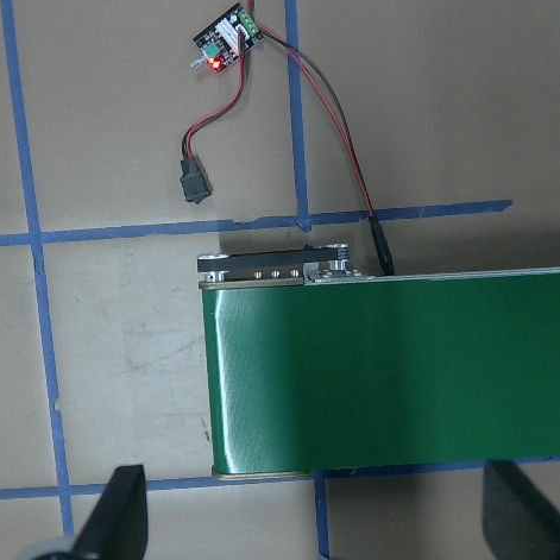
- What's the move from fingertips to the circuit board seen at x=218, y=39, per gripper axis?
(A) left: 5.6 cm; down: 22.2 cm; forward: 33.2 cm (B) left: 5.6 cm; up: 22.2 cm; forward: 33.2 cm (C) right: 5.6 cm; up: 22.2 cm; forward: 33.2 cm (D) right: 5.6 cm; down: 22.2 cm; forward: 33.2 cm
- B
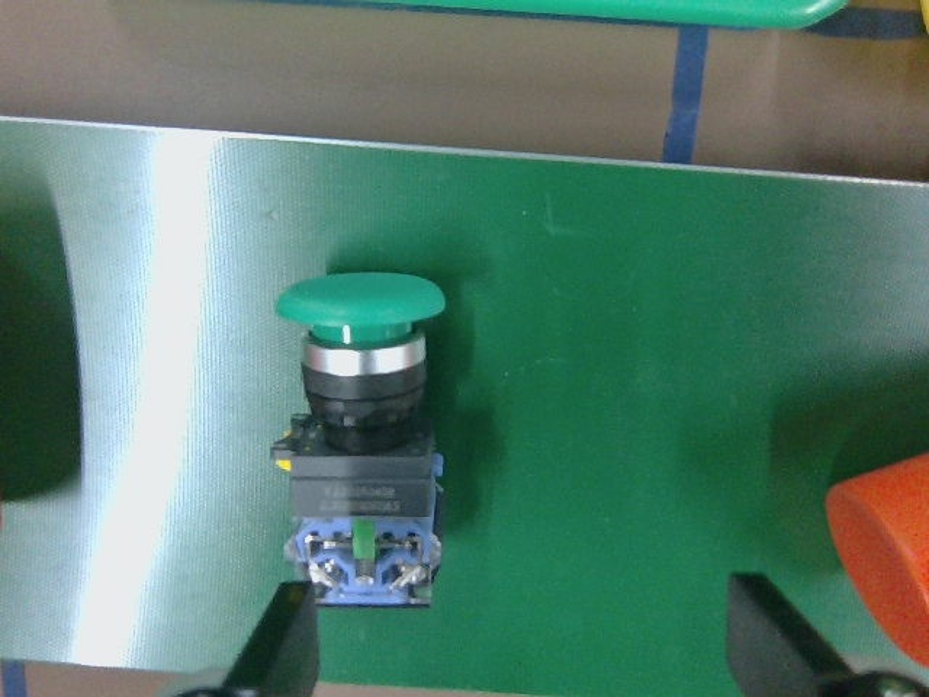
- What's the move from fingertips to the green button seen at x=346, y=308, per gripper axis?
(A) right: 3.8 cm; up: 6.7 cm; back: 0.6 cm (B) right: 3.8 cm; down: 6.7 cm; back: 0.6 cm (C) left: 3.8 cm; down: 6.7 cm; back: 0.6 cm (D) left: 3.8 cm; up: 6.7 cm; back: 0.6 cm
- D
